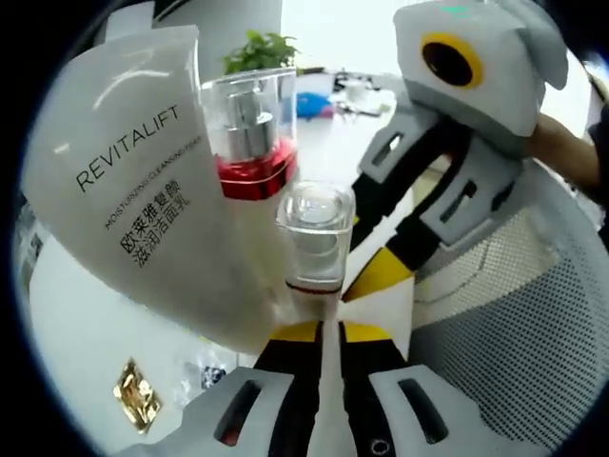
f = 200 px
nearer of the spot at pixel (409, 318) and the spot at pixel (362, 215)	The spot at pixel (362, 215).
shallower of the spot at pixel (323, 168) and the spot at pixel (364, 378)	The spot at pixel (364, 378).
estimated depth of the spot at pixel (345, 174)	30 cm.
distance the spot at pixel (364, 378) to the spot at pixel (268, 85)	11 cm.
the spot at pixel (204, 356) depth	12 cm.
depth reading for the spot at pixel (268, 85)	6 cm.
